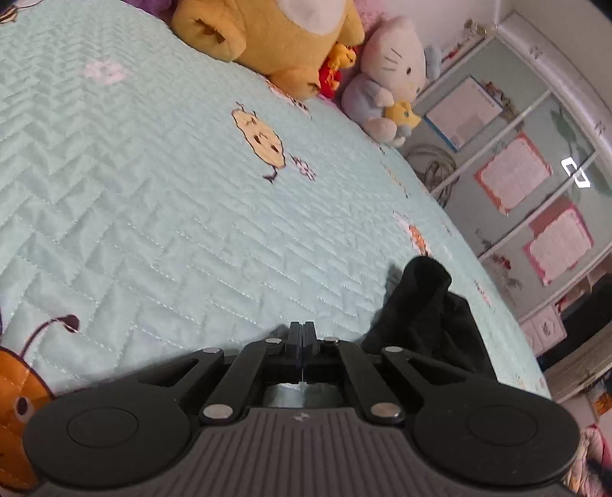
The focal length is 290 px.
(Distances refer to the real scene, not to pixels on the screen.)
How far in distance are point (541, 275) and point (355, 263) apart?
2358mm

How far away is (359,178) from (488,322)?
499 millimetres

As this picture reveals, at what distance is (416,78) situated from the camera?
0.99m

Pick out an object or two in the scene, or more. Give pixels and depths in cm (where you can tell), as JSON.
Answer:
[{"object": "yellow plush toy", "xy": [283, 34], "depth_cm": 44.7}, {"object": "pale green quilted bedspread", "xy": [152, 229], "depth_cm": 13.6}, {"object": "white cat plush", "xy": [394, 77], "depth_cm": 93.2}, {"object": "small red toy", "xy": [330, 75], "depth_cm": 84.6}, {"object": "black garment", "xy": [420, 306]}]

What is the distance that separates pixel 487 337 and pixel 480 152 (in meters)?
1.97

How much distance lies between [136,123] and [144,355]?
0.587ft

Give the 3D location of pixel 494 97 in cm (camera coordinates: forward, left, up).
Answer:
(165.4, -158.3, 132.7)

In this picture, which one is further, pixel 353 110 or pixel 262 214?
pixel 353 110

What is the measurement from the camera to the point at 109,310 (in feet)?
0.32

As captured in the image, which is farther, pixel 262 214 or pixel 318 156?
pixel 318 156

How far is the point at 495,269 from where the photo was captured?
1.92 m

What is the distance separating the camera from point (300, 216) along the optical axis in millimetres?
259

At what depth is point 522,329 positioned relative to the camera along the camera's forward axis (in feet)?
5.99

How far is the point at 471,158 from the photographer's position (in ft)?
6.24

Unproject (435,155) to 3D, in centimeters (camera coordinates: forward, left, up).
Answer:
(205.9, -109.9, 86.1)

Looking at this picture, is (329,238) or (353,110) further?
(353,110)

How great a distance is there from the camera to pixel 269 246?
20.1cm

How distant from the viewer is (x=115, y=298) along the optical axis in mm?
101
